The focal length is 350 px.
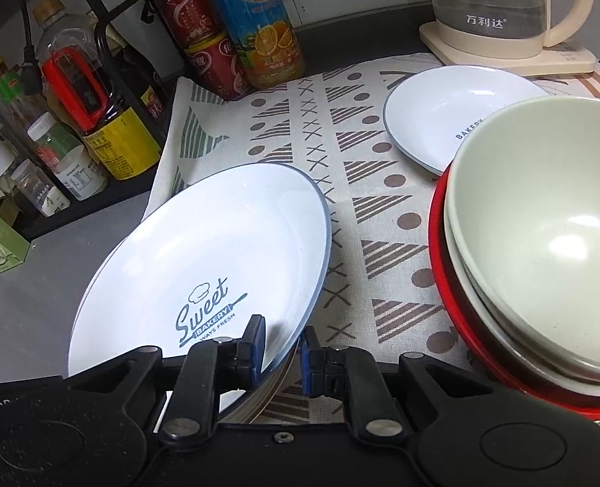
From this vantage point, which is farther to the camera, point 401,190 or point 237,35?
point 237,35

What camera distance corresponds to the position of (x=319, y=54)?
16.44 inches

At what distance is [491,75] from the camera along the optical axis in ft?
0.90

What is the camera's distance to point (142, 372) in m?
0.07

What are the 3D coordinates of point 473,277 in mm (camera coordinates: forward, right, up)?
(114, 63, -12)

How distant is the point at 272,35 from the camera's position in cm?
35.6

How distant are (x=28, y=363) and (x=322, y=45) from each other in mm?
546

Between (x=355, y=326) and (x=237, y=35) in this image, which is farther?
(x=237, y=35)

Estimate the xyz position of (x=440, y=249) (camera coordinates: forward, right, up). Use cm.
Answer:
(13.8, 5.9, -0.3)

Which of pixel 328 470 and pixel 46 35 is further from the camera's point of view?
pixel 46 35

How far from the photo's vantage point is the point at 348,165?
29.4 centimetres

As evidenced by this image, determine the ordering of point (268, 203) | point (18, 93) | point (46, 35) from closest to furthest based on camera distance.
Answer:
point (268, 203) → point (46, 35) → point (18, 93)

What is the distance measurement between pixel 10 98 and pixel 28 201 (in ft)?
0.50

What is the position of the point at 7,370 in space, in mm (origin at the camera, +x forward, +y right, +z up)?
(282, -350, -154)

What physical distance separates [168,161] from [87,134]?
0.10 m

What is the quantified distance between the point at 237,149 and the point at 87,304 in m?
0.23

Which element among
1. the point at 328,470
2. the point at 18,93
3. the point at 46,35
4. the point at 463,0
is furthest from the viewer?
the point at 18,93

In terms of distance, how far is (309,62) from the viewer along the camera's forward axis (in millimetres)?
417

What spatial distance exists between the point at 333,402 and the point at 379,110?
0.28 meters

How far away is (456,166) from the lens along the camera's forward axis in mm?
136

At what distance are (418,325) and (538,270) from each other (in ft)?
0.27

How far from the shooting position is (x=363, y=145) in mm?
304

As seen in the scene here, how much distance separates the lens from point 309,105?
36.9cm
